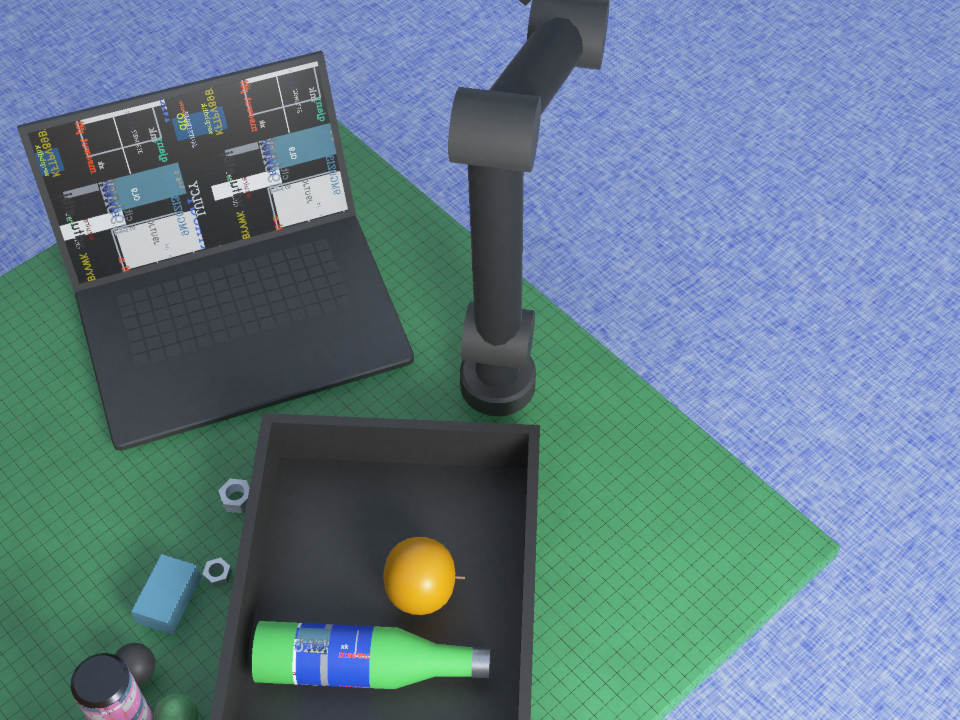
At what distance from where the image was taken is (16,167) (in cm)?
268.1

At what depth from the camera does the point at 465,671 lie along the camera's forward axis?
1.347 metres

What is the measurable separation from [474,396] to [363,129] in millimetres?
1313

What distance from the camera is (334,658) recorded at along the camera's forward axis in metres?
1.334

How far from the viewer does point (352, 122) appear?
2.750 metres

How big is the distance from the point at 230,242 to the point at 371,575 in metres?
0.485

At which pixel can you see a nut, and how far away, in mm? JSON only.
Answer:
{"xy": [233, 488], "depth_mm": 1504}

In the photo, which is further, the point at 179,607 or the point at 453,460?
the point at 453,460

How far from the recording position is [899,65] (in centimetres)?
284.2

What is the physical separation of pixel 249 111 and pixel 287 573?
21.55 inches

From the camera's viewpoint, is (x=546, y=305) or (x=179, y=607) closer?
(x=179, y=607)

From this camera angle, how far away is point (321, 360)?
1.599 m

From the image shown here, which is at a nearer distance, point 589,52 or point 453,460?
point 589,52

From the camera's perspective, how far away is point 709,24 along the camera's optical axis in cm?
291.7

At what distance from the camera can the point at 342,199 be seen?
5.616 ft

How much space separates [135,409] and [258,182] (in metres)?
0.316

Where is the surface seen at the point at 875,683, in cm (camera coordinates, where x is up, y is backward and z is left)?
(-48.6, -206.2, -59.5)

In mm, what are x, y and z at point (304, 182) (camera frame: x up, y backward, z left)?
(218, -1683, 215)
